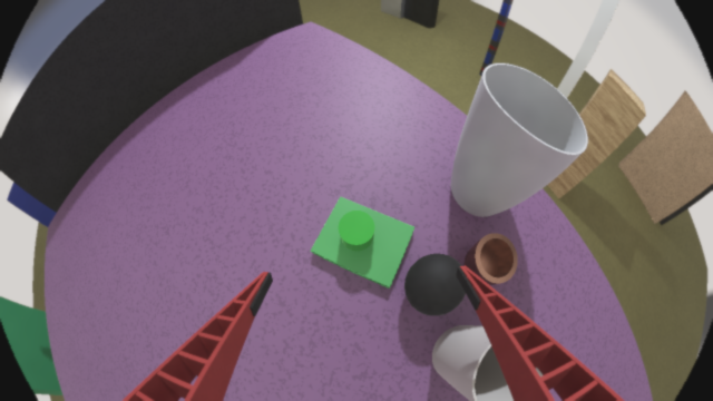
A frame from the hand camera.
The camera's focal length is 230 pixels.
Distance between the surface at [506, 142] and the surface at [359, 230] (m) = 0.108
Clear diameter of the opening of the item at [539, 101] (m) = 0.076
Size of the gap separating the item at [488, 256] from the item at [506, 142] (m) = 0.018
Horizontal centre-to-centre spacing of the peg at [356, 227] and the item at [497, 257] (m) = 0.107
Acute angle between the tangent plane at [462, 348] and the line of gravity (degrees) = 1
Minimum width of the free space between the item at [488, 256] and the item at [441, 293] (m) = 0.011
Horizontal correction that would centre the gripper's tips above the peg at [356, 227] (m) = 0.042
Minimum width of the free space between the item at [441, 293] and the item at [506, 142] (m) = 0.047
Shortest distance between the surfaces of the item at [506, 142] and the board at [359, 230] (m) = 0.046
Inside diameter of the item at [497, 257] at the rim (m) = 0.030
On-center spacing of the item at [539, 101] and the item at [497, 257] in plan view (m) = 0.070
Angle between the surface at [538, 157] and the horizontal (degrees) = 90
